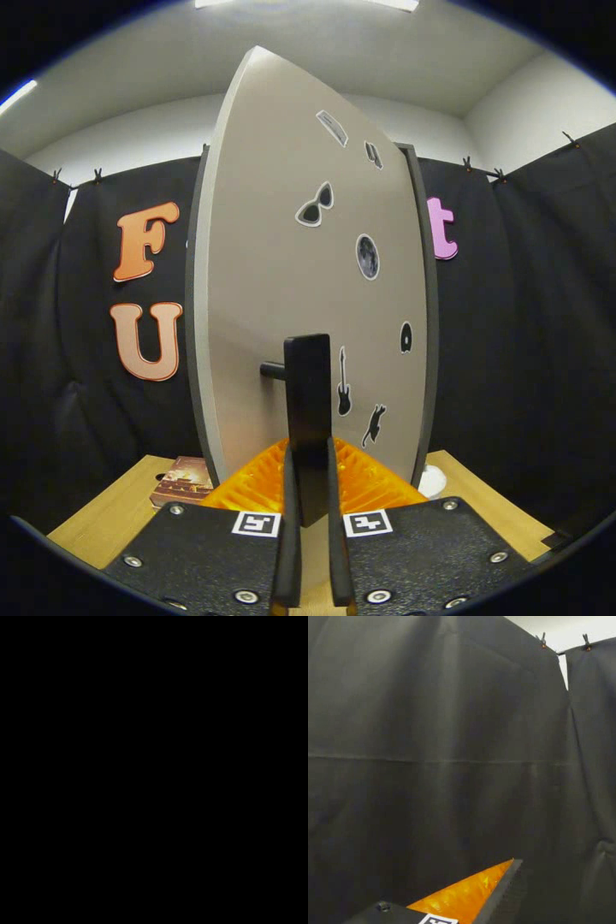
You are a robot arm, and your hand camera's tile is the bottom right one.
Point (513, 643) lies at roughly 32.9 in from the camera.
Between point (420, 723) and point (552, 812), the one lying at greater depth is point (552, 812).
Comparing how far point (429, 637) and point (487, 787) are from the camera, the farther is point (487, 787).
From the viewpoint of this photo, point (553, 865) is 32.1 in away.
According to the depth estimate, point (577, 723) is 41.9 in from the camera.
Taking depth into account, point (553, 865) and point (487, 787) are 16.7 in apart.
